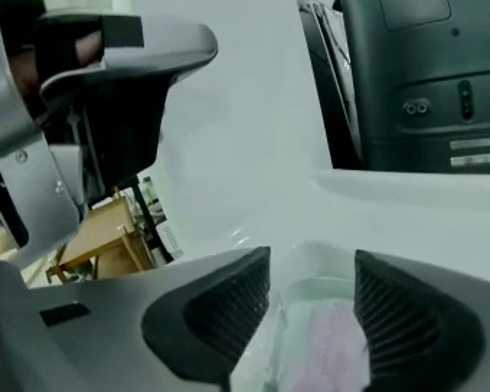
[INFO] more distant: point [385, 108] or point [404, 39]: point [385, 108]
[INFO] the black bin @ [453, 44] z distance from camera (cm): 23.7
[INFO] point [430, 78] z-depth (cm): 30.8
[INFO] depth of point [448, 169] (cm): 37.7
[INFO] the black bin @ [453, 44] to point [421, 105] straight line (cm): 15.9
